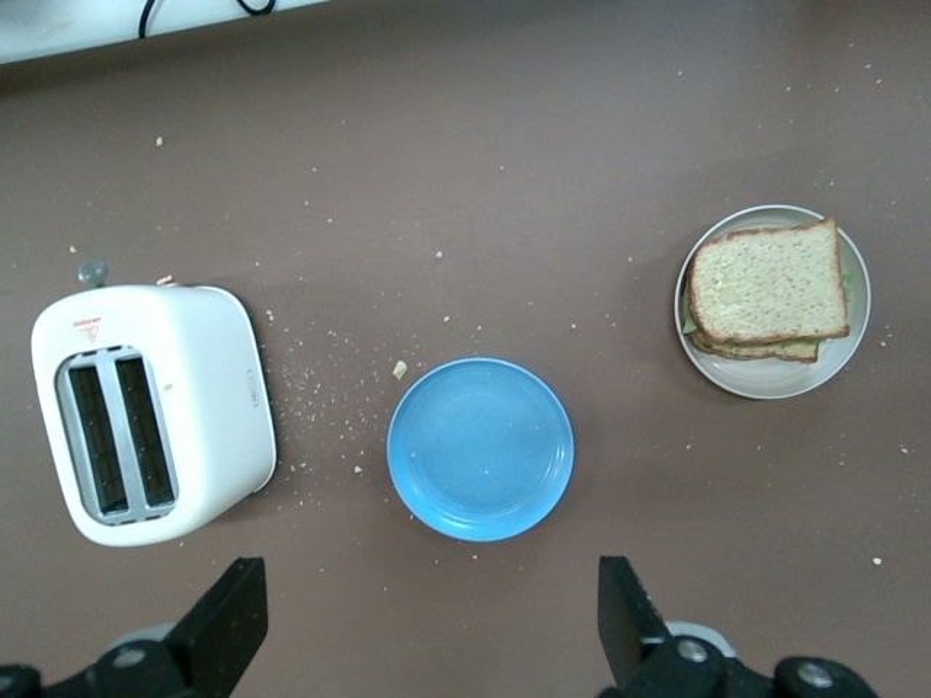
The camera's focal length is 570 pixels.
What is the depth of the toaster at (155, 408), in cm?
47.6
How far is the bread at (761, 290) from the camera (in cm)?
52.9
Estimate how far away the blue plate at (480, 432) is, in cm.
61.0
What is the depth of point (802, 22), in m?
0.577
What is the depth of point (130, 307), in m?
0.458
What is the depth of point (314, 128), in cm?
60.3
